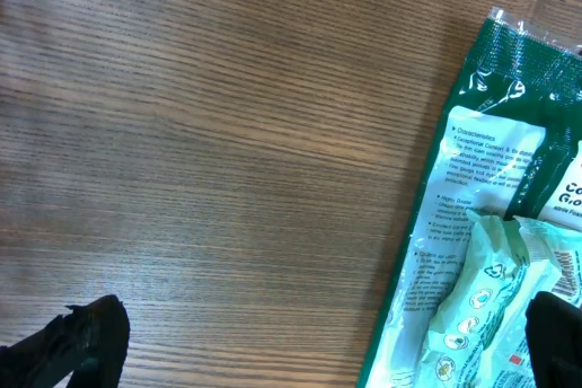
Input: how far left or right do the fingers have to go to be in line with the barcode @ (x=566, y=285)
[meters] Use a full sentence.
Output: The lateral shift required before the jaws line up with the barcode @ (x=566, y=285) is 0.117m to the right.
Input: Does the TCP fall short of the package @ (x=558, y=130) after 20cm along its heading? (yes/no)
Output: no
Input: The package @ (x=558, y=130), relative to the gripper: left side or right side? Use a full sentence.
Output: Relative to the end effector, the package @ (x=558, y=130) falls on the right.
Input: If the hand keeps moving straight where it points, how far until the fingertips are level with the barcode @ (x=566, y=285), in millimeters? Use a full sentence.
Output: The forward offset of the barcode @ (x=566, y=285) from the gripper's fingertips along the tool axis is 72mm.
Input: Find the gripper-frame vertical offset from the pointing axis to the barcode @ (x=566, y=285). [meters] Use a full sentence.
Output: The up/down move of the end effector in its own frame that lines it up with the barcode @ (x=566, y=285) is 0.054m down.
